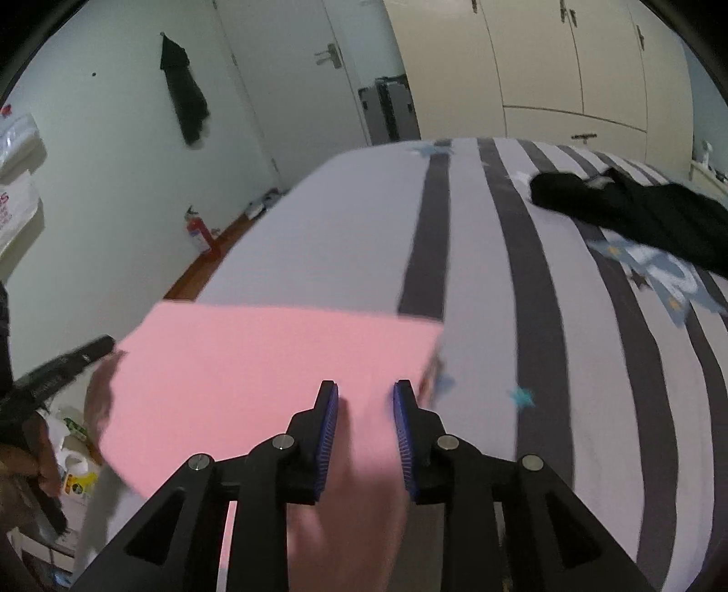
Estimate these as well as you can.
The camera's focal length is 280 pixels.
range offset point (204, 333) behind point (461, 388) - 0.042 meters
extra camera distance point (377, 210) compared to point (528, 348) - 0.202 meters
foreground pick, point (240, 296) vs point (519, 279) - Point (519, 279)
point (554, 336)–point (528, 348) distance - 0.026 meters
